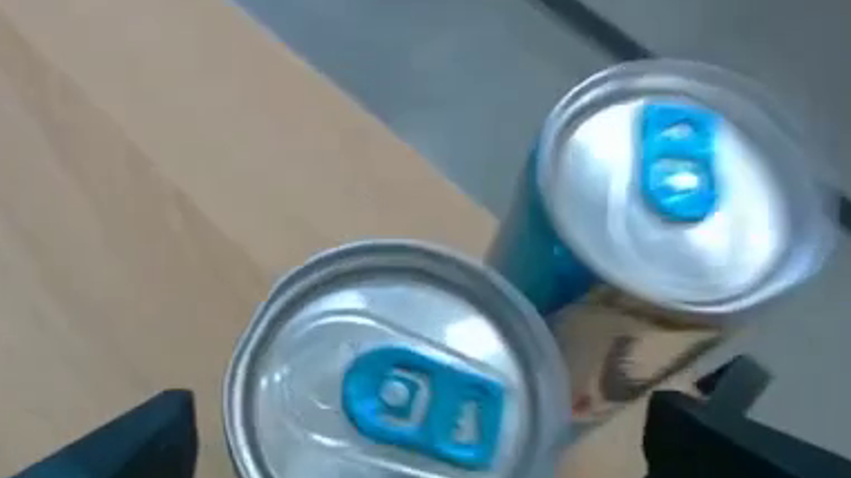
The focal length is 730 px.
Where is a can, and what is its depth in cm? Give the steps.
Position in the image: (671, 220)
Edges: (560, 101), (725, 328)
Size in the image = √((725 - 560)² + (328 - 101)²) = 281 px
Physical size ≈ 4.9 cm
Depth = focal length × physical size / size in the image = 730 × 4.9 / 281 = 12.7 cm
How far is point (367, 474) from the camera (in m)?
0.130
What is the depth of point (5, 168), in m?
0.278
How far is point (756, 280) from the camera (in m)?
0.123
